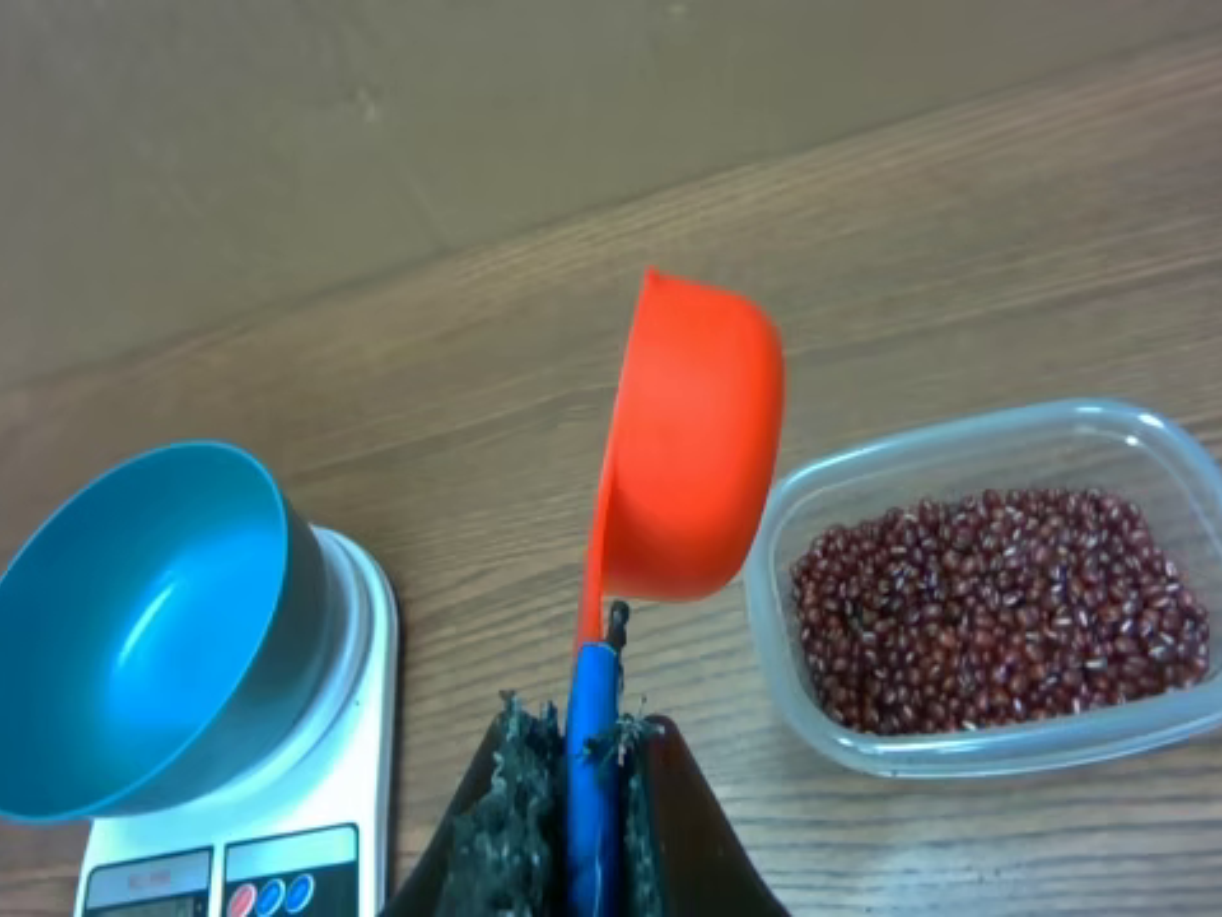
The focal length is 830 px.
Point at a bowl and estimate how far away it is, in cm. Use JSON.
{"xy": [1062, 444], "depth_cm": 30.3}
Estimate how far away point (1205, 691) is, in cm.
23.8
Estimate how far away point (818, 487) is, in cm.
31.6
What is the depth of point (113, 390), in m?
0.618
